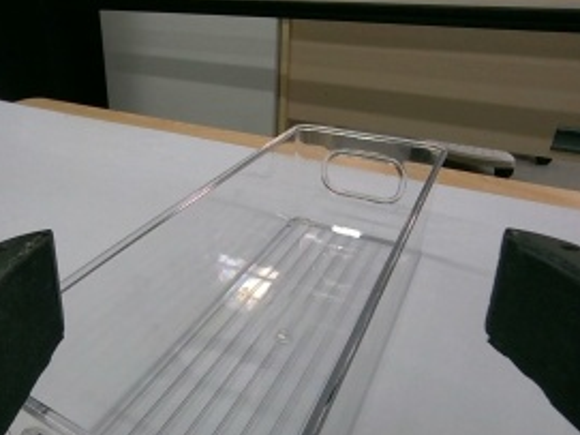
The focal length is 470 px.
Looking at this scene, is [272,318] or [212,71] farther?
[212,71]

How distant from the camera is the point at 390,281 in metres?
0.180

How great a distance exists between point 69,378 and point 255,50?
1476 mm

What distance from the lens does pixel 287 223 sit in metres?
0.343

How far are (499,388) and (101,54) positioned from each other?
1632 millimetres

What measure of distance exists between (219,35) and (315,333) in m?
1.480

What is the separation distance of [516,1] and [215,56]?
89.2cm

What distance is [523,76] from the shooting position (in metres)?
1.289

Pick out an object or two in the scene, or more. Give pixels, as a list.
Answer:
- clear plastic tray [294, 283]

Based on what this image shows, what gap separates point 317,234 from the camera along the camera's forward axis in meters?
0.334

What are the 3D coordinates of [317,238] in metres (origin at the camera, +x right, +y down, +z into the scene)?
(0.018, 0.015, 0.328)

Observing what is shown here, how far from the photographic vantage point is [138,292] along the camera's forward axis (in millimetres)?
197

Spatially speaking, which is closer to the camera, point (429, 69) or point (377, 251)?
point (377, 251)

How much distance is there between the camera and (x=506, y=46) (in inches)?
50.13

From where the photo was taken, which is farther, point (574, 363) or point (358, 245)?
point (358, 245)

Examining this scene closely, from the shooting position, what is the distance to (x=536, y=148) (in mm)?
1355

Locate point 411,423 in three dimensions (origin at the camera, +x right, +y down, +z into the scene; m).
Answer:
(0.050, 0.085, 0.199)

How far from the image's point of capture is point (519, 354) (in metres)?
0.093
